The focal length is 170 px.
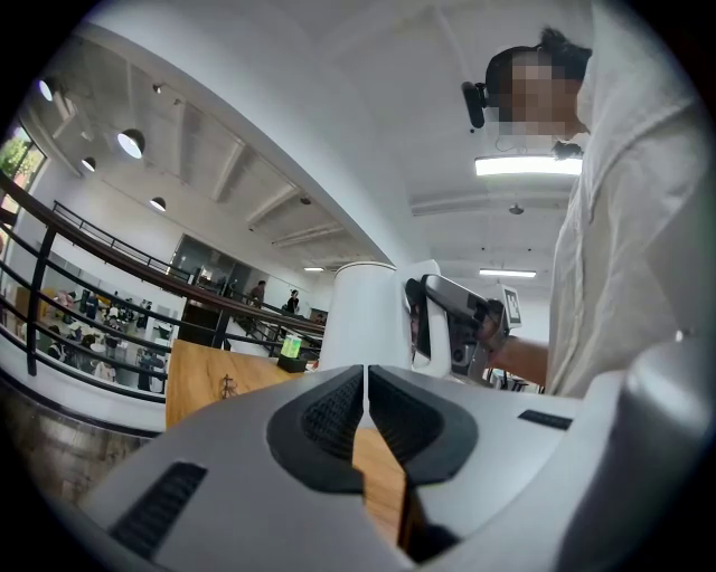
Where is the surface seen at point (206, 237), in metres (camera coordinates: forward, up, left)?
(4.221, 1.523, 4.946)

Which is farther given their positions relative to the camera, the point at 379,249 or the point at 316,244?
the point at 316,244

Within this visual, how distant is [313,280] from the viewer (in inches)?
281.61

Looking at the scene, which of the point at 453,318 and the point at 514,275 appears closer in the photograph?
the point at 453,318

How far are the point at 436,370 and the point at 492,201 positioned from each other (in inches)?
128.28

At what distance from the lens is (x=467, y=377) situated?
17.5 centimetres

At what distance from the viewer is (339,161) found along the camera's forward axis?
1.555m

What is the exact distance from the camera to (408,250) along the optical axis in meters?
3.036

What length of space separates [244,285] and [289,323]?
17.948 ft

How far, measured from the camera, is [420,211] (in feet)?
9.575

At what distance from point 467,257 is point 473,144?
8.796ft

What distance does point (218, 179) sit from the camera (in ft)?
10.855

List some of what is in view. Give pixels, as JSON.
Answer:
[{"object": "kettle", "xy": [364, 313]}]

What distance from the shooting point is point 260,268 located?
19.047ft

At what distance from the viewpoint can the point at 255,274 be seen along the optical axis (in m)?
5.667

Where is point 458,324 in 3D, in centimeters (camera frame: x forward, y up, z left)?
(20.2, -5.3, -12.9)

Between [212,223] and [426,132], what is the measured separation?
20.563ft

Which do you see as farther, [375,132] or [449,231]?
[449,231]
